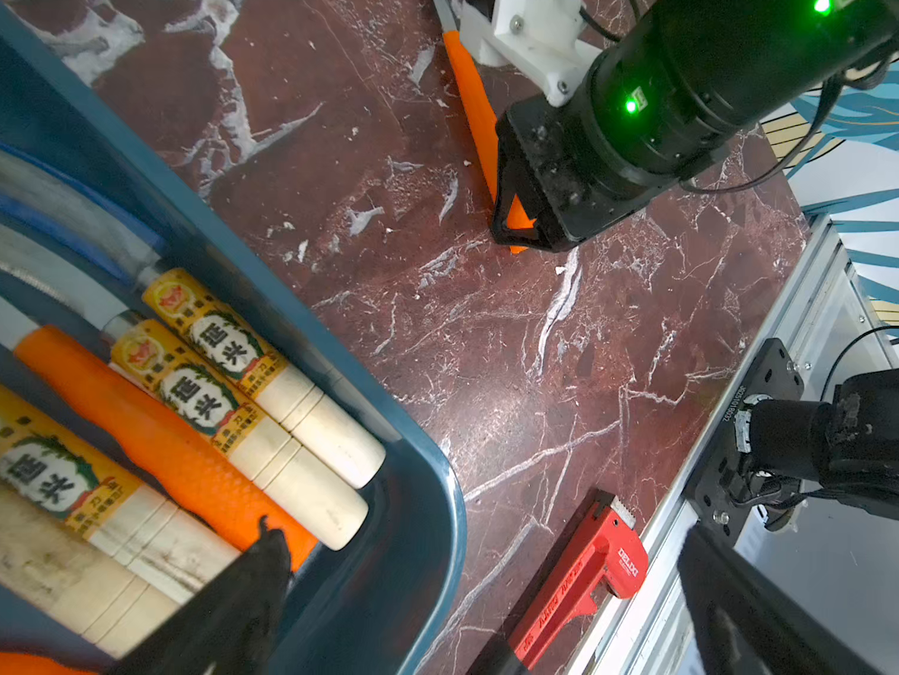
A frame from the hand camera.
Q1. Along the approach direction, how far is the dark teal storage box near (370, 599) past the fingertips? (in millimetres) Roughly is fine. Don't use digits.
A1. fifty-one millimetres

Q2. need to line up on the dark teal storage box, how much each way
(in millimetres) Roughly is fine. Don't use digits.
A2. fifty-five millimetres to the left, one hundred eleven millimetres down

